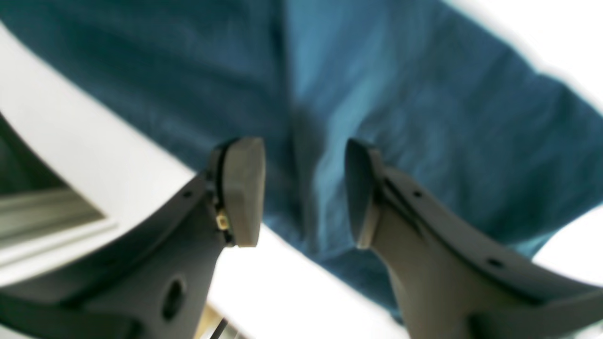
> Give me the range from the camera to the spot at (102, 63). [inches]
approx. 8.2 inches
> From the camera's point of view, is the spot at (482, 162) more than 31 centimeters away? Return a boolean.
false
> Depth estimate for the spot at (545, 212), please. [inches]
approx. 7.4 inches
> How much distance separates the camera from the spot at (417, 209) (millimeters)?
approx. 71 millimeters
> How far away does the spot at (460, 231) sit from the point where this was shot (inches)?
approx. 2.5 inches
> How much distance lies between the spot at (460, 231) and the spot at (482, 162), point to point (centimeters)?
approx. 15.5 centimeters
